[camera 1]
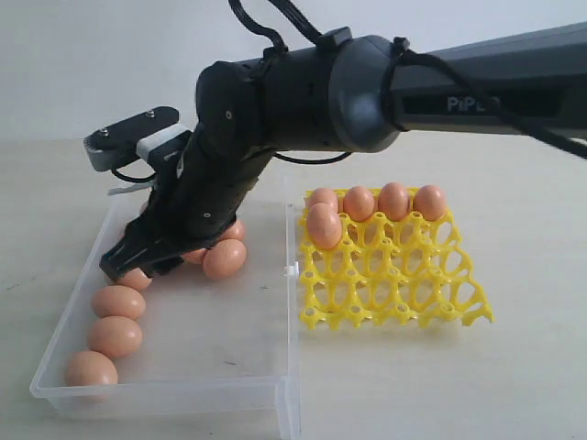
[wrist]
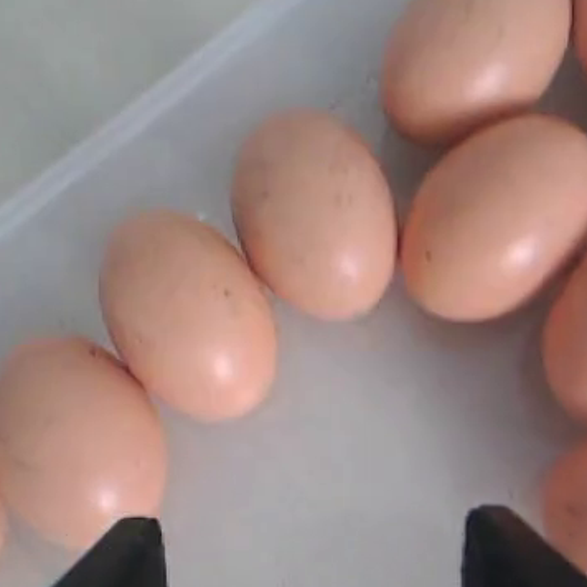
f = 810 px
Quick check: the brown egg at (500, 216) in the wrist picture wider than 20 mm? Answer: yes
